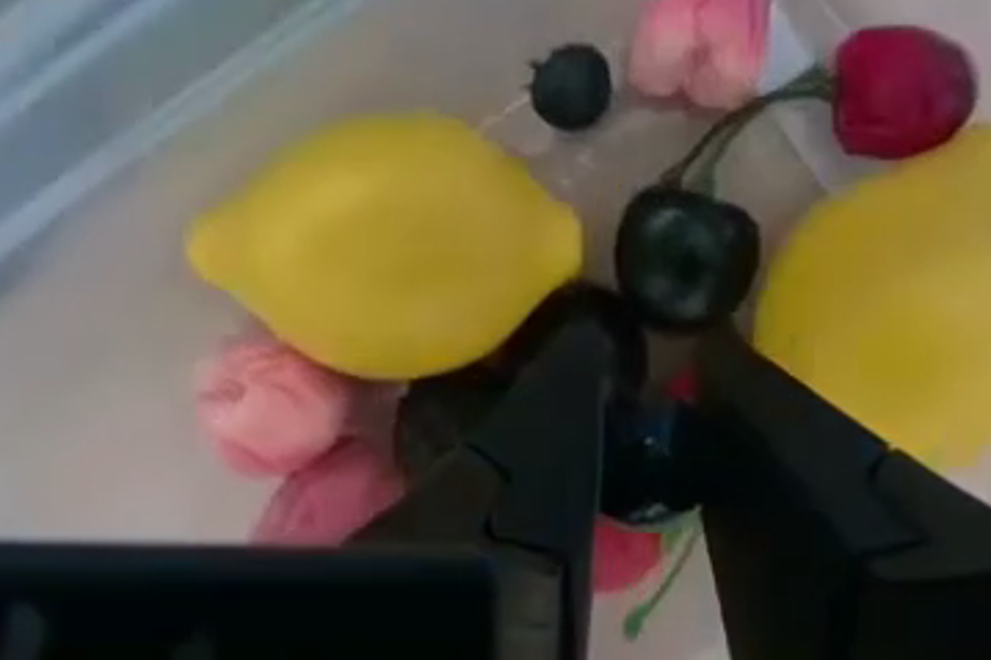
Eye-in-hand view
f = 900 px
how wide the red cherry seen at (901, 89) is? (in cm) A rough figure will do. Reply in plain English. The estimated width of the red cherry seen at (901, 89) is 2 cm.
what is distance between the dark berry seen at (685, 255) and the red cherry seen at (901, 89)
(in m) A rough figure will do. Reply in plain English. The vector from the dark berry seen at (685, 255) to the red cherry seen at (901, 89) has a length of 0.04 m.
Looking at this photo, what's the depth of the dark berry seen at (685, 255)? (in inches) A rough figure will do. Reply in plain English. The distance between the lens and the dark berry seen at (685, 255) is 6 in.
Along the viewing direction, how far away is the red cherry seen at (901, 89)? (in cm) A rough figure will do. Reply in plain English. The estimated depth of the red cherry seen at (901, 89) from the camera is 15 cm.
